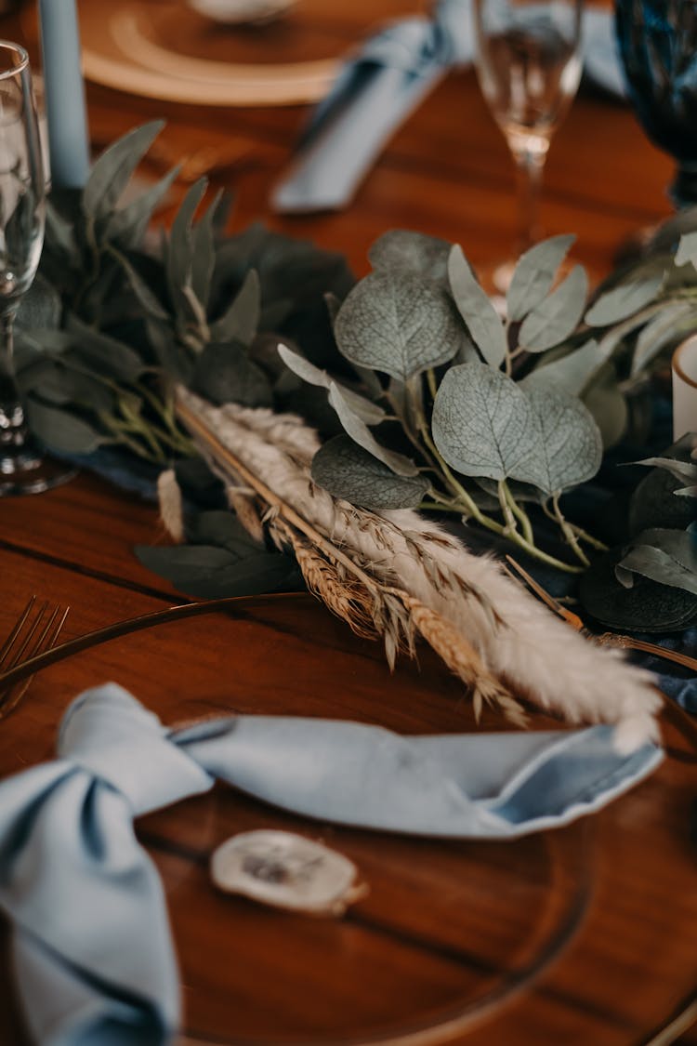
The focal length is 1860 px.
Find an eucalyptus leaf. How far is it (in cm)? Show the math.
Pixel: (216, 570)
Endpoints: (141, 562), (290, 576)
Size in the image = sqrt((290 - 141)^2 + (576 - 562)^2) = 150 px
Real size ≈ 7.6 cm
Depth = focal length * real size / size in the image = 1860 * 7.6 / 150 = 94.2 cm
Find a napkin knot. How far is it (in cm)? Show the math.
Pixel: (128, 750)
Endpoints: (70, 708), (195, 794)
Size in the image = sqrt((195 - 70)^2 + (794 - 708)^2) = 152 px
Real size ≈ 6.4 cm
Depth = focal length * real size / size in the image = 1860 * 6.4 / 152 = 78.3 cm
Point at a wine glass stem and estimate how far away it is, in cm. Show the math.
Pixel: (529, 192)
Endpoints: (526, 250), (530, 149)
Size in the image = sqrt((530 - 526)^2 + (250 - 149)^2) = 101 px
Real size ≈ 7.3 cm
Depth = focal length * real size / size in the image = 1860 * 7.3 / 101 = 134.4 cm
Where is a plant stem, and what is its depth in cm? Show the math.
Pixel: (569, 532)
Endpoints: (552, 498), (586, 566)
Size in the image = sqrt((586 - 552)^2 + (566 - 498)^2) = 76 px
Real size ≈ 3.8 cm
Depth = focal length * real size / size in the image = 1860 * 3.8 / 76 = 93.0 cm
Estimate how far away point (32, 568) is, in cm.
98.5
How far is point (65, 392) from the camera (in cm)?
106.2
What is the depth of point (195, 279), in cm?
103.5
